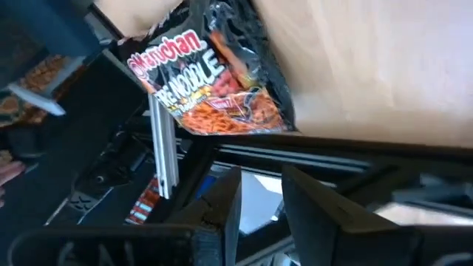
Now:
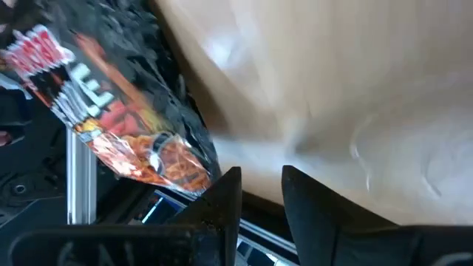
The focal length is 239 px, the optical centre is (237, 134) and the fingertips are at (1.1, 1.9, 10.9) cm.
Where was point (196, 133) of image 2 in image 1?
[276, 85]
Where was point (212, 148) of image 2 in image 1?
[287, 95]
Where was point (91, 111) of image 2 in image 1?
[208, 80]
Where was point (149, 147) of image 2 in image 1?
[243, 100]
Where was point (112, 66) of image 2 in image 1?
[229, 46]
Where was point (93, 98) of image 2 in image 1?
[212, 70]
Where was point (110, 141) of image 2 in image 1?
[210, 103]
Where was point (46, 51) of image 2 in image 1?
[185, 45]
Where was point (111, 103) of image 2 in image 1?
[222, 72]
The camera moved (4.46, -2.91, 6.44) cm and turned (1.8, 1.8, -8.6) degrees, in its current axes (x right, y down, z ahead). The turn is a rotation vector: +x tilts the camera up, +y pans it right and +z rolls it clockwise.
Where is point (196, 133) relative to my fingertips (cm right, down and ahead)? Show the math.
Same point in image 1: (276, 85)
Lens distortion: small
With the camera's turn undone = (276, 85) rotated by (-1.8, -1.8, 8.6) degrees = (274, 99)
Disparity in x = 274 − 196 = 78 px
Pixels from centre = 274 − 237 = 37 px
Depth = (focal length × move right − pixels from centre × move ahead) / disparity = (239 × 4.46 − 37 × 6.44) / 78 = (1065.94 − 238.28) / 78 = 827.66 / 78 = 10.6 cm
Right of the camera = (x − centre x) × depth / focal length = (196 − 237) × 10.6 / 239 = -1.8 cm
Down from the camera = (y − centre y) × depth / focal length = (133 − 134) × 10.6 / 239 = 0.0 cm
From the fingertips = (right, down, depth) − fingertips = (-1.8, 0.0, 10.6) − (1.1, 1.9, 10.9) = (-2.9, -1.9, -0.3) cm
Between the fingers? no
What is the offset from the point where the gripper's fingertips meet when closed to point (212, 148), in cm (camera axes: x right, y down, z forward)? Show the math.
Same point in image 1: (287, 95)
Lens distortion: small
With the camera's turn undone = (287, 95) rotated by (-1.8, -1.8, 8.6) degrees = (284, 110)
Disparity in x = 284 − 212 = 72 px
Pixels from centre = 284 − 237 = 47 px
Depth = (focal length × move right − pixels from centre × move ahead) / disparity = (239 × 4.46 − 47 × 6.44) / 72 = (1065.94 − 302.68) / 72 = 763.26 / 72 = 10.6 cm
Right of the camera = (x − centre x) × depth / focal length = (212 − 237) × 10.6 / 239 = -1.1 cm
Down from the camera = (y − centre y) × depth / focal length = (148 − 134) × 10.6 / 239 = 0.6 cm
From the fingertips = (right, down, depth) − fingertips = (-1.1, 0.6, 10.6) − (1.1, 1.9, 10.9) = (-2.2, -1.3, -0.3) cm
Between the fingers? maybe
